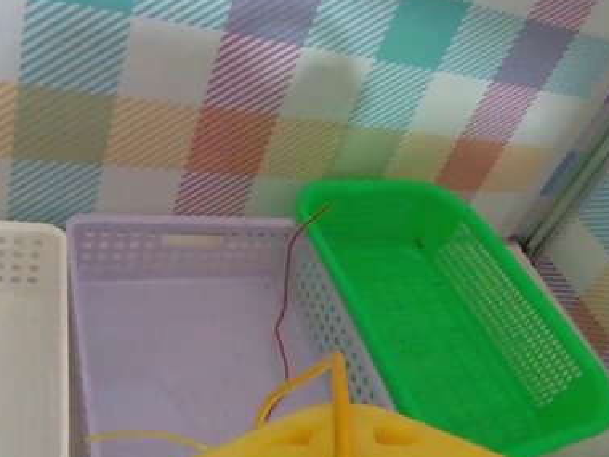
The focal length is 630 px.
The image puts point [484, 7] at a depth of 685mm.
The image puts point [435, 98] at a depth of 760mm.
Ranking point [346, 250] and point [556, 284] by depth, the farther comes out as point [556, 284].
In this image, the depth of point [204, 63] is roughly 630mm.
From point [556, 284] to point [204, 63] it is 684mm.
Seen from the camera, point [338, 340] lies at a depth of 637mm.
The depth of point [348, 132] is 755mm.
